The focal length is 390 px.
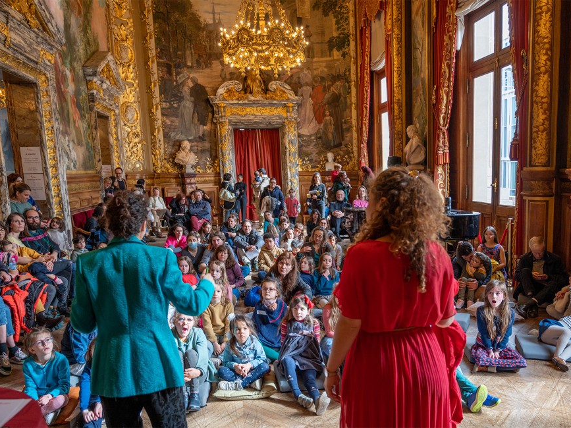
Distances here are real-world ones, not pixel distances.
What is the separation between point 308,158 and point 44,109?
8.26m

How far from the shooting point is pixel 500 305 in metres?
3.38

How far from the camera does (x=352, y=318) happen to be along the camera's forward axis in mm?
1451

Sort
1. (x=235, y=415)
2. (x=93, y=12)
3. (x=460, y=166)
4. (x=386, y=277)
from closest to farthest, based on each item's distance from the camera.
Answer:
(x=386, y=277), (x=235, y=415), (x=460, y=166), (x=93, y=12)

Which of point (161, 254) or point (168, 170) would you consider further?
point (168, 170)

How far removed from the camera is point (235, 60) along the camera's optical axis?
28.6 feet

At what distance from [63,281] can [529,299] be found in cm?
586

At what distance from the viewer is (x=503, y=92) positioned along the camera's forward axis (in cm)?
662

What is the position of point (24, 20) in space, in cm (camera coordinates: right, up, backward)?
(-399, 296, -613)

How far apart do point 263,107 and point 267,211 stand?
16.9ft

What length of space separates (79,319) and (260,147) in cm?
1213

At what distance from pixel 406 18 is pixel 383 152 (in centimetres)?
400

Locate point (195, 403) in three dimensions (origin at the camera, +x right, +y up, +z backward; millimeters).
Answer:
(-697, -1477, -3074)

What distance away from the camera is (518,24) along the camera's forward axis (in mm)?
5418

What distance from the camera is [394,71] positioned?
942 cm

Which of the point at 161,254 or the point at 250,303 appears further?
the point at 250,303

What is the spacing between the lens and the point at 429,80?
319 inches

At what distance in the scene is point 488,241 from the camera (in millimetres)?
5283

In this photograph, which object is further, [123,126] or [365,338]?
[123,126]

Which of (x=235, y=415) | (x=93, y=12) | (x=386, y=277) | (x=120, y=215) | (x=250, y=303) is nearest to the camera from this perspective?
(x=386, y=277)

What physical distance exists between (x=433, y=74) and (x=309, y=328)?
664cm

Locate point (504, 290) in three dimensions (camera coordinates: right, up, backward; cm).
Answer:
(190, -66, -332)

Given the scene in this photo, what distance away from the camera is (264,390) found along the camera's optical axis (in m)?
3.29
